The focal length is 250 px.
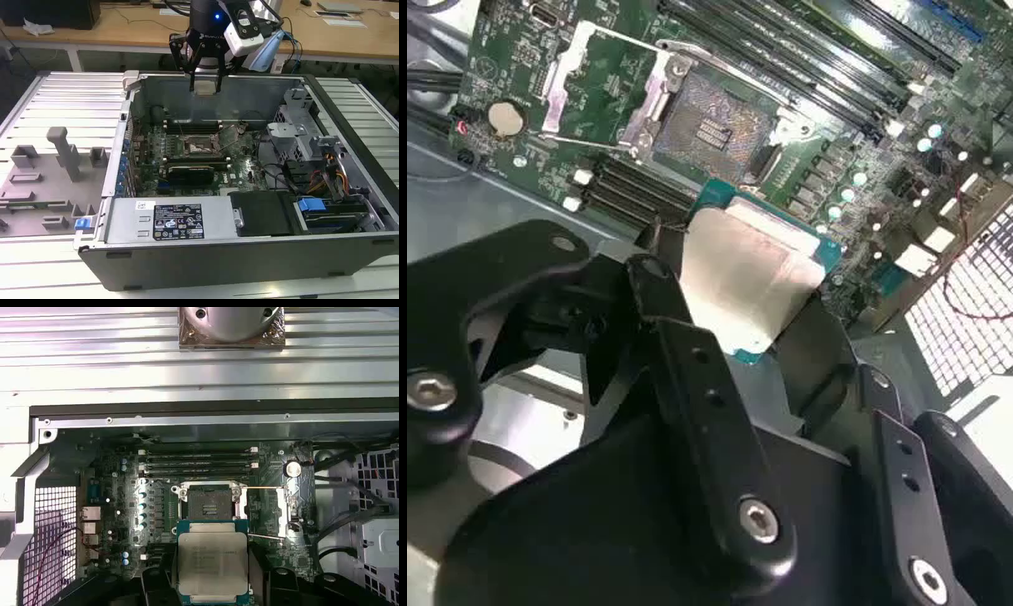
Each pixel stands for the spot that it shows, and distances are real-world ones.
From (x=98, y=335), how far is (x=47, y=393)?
117 mm

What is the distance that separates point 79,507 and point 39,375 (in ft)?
0.70

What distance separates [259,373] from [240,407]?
0.20 meters

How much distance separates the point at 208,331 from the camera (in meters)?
0.36

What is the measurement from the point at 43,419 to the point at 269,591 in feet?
0.66

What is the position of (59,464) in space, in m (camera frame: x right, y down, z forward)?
(-0.134, 0.005, 0.238)

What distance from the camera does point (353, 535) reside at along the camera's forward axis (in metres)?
0.34

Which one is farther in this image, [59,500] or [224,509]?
[224,509]

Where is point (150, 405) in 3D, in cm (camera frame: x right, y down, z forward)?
(-3.7, -4.2, 19.2)

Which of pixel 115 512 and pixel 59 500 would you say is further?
pixel 115 512

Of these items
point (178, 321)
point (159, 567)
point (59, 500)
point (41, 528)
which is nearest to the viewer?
point (159, 567)

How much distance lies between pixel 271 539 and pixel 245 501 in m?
0.06

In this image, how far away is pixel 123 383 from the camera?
368 mm

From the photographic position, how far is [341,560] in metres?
0.34

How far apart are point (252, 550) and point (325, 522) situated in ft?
0.82

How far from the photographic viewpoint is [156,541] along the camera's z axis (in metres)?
0.33

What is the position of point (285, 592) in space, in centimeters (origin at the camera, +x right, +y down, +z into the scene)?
(3.4, 5.2, 9.6)

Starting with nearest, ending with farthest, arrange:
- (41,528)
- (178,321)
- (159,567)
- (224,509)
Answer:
(159,567) < (41,528) < (224,509) < (178,321)

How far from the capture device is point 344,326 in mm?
363

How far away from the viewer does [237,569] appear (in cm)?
15.1

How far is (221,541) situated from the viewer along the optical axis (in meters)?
0.15

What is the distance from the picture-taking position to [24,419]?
0.642 feet

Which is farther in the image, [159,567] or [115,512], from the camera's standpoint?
[115,512]
